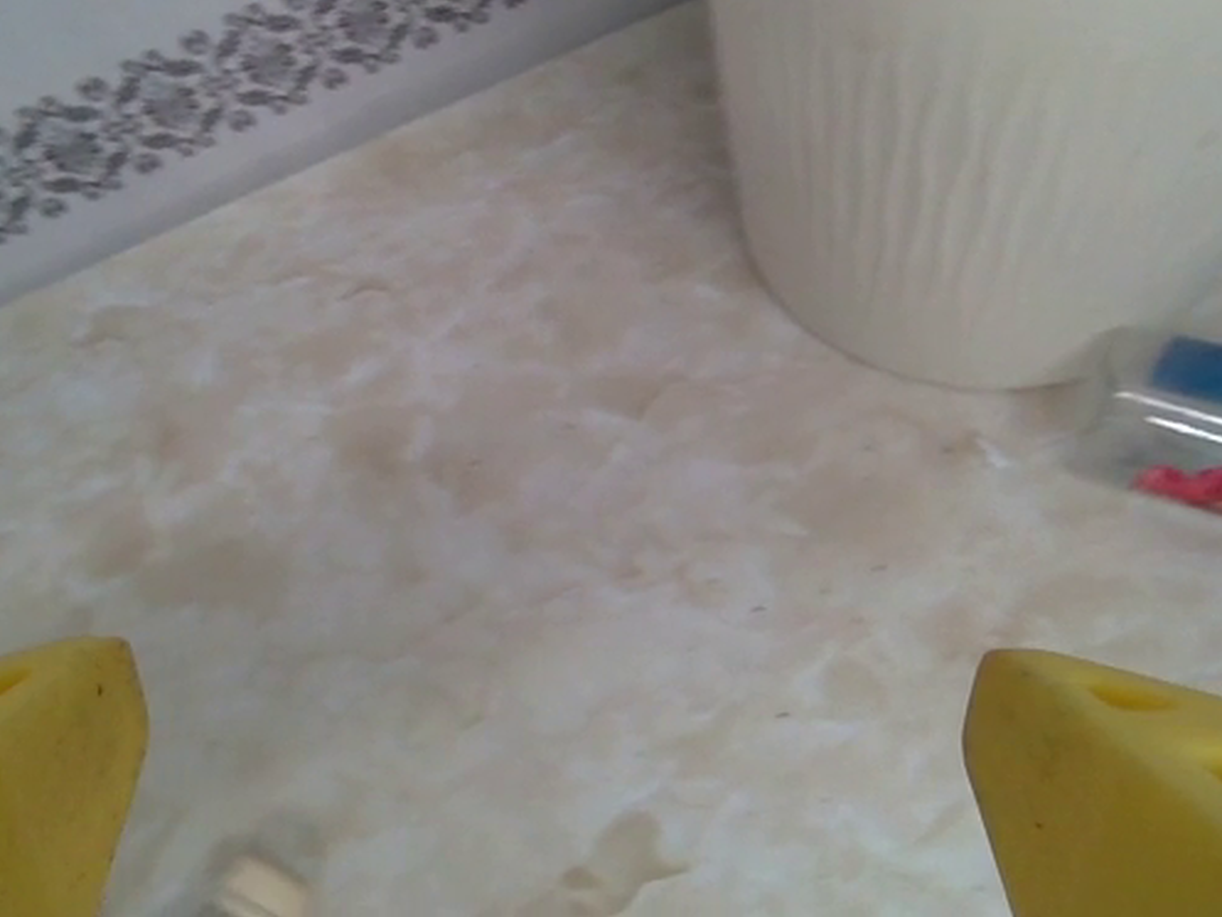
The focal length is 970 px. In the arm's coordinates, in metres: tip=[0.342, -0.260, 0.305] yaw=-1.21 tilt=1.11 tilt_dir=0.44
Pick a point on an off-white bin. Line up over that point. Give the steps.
Off-white bin: pixel (1031, 6)
Spot straight below the gripper: below the picture
Gap right in the picture: about 0.115 m
Gap up in the picture: about 0.191 m
Picture right, in the arm's axes = (cos(yaw), sin(yaw)) = (cos(-1.21), sin(-1.21)) = (0.353, -0.936)
Picture up, in the arm's axes = (-sin(yaw), cos(yaw)) = (0.936, 0.353)
Move = gap right * picture right + gap up * picture up = 0.115 * (0.353, -0.936) + 0.191 * (0.936, 0.353) = (0.219, -0.040) m
New position = tip + move = (0.342, -0.260) + (0.219, -0.040) = (0.561, -0.300) m
Distance to move = sqrt(0.219^2 + (-0.040)^2) = 0.223 m
Lined up before moving (within 0.02 m)? 0.223 >= 0.02, so no
